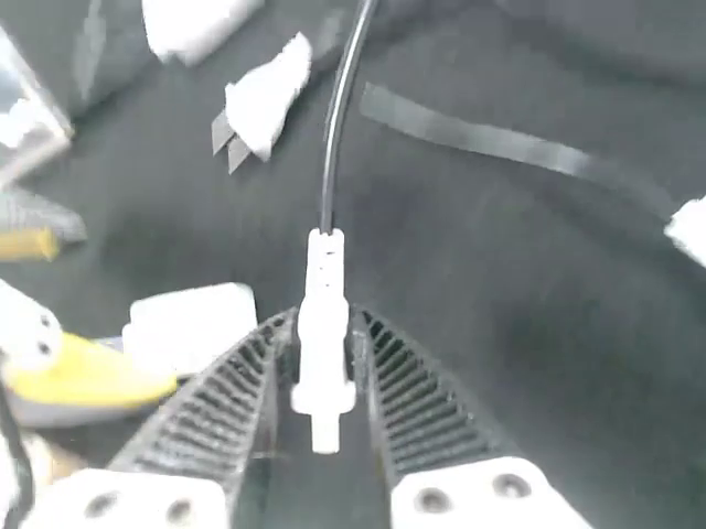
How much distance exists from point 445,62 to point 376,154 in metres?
0.049

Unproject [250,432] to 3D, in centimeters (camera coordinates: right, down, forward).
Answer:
(-1.7, 3.1, 8.9)

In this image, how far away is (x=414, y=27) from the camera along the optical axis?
21.9 centimetres

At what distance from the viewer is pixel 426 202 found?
8.31 inches

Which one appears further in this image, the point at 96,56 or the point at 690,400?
the point at 96,56

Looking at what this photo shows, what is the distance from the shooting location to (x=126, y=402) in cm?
19.7

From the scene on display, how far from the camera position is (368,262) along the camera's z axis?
0.695 feet

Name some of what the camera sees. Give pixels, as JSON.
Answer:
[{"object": "limp cord", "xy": [334, 123]}]

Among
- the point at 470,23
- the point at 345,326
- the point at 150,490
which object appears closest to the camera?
the point at 150,490

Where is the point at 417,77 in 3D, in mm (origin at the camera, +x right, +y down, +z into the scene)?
(31, -78, 217)

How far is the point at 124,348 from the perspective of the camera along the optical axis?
0.213 metres

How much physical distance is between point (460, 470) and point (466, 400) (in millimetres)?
17

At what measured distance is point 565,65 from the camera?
20.8 centimetres

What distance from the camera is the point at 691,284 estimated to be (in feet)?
0.635

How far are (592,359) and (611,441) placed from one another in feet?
0.102

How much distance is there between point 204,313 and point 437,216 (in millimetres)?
106

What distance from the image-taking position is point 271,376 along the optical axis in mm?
106
